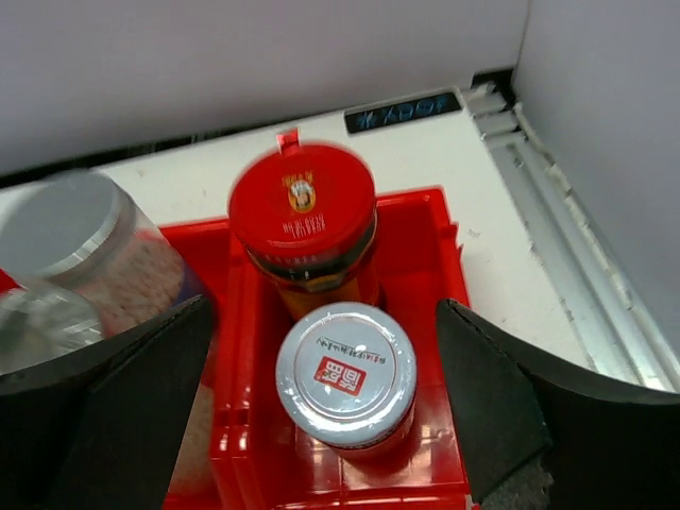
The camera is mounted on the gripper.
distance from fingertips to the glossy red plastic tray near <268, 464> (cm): 10.5
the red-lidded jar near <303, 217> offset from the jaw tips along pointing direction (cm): 4.1
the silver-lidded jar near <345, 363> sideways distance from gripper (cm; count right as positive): 0.9
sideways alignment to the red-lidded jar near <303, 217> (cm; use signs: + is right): -0.9
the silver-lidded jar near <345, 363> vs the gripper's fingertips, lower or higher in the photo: lower
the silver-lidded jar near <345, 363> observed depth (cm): 17.7
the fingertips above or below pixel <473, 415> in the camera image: above
